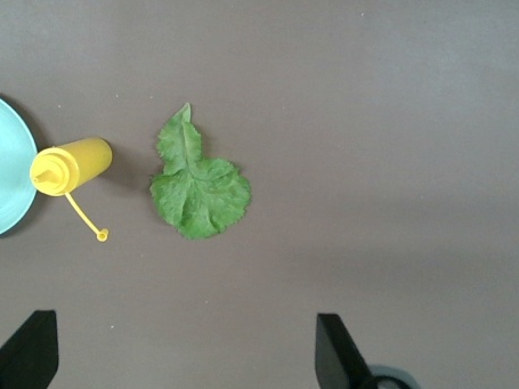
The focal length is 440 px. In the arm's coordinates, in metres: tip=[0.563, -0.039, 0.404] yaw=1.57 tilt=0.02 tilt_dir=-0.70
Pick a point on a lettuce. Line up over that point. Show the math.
Lettuce: at (197, 186)
Where the gripper would land: (211, 169)
Gap right in the picture ≈ -0.018 m
Gap up in the picture ≈ -0.022 m
Picture right, in the arm's axes = (cos(yaw), sin(yaw)) = (cos(1.57), sin(1.57)) = (0.001, 1.000)
Picture up, in the arm's axes = (-sin(yaw), cos(yaw)) = (-1.000, 0.001)
Move = gap right × picture right + gap up × picture up = -0.018 × (0.001, 1.000) + (-0.022) × (-1.000, 0.001) = (0.022, -0.018) m
Goal = tip + move = (0.563, -0.039) + (0.022, -0.018) = (0.585, -0.057) m
Distance to move = √(0.022² + (-0.018)²) = 0.028 m
Lined up to begin with (within 0.02 m)? 0.028 ≥ 0.02, so no
